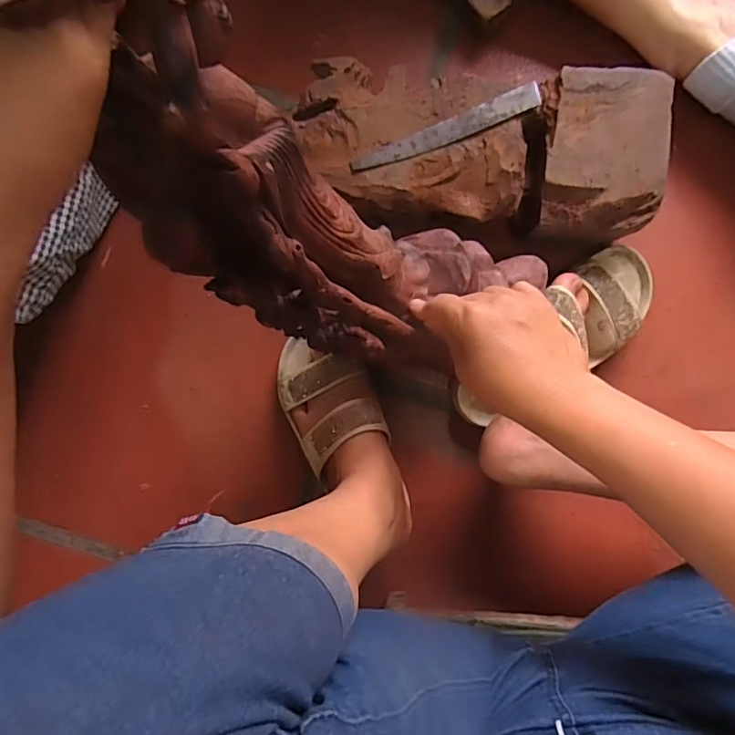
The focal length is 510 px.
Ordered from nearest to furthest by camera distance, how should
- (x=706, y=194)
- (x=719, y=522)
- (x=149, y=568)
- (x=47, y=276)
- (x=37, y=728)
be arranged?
(x=37, y=728) < (x=149, y=568) < (x=719, y=522) < (x=47, y=276) < (x=706, y=194)

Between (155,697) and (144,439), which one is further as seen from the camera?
(144,439)

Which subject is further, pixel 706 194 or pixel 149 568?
pixel 706 194

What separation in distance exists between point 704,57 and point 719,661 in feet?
1.658

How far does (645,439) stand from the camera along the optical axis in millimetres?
290

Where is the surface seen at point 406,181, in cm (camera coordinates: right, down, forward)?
(3.4, -16.5, 45.3)

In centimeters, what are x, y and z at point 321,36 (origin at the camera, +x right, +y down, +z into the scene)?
(-4.8, -34.8, 53.6)

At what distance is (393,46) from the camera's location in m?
0.554

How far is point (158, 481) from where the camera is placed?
54.4cm

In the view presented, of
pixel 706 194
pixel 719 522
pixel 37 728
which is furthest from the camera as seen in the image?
pixel 706 194

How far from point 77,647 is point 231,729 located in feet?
0.171

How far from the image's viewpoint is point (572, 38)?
0.513m

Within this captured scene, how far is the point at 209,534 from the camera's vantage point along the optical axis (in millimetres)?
239

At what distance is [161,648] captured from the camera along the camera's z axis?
0.520 feet

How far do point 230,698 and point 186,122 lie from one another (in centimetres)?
19.8

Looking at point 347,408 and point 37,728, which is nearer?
point 37,728

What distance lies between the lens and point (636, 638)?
371 millimetres

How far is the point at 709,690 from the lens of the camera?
33.8cm

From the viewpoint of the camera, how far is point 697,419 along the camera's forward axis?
0.519m

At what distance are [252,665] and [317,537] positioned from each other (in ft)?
0.391

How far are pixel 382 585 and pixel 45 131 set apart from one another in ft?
1.552

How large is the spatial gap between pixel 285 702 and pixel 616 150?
46.5cm

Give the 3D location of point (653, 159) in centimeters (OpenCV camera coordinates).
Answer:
(24.4, -17.8, 43.5)
